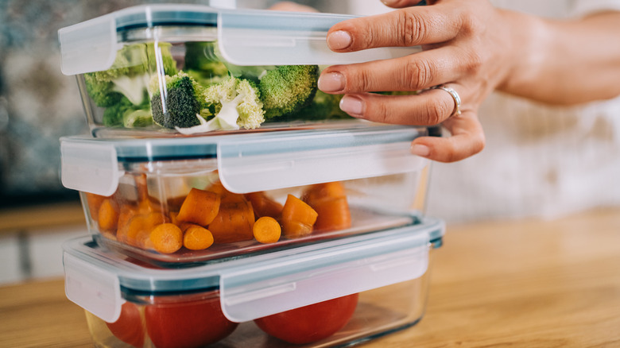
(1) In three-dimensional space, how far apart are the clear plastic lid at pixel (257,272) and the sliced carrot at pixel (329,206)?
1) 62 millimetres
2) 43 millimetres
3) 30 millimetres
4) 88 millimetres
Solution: 1) 62 millimetres
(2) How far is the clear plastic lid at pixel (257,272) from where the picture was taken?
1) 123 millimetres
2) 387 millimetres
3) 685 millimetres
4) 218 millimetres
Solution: 2) 387 millimetres
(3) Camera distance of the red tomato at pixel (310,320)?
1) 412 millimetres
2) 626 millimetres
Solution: 1) 412 millimetres
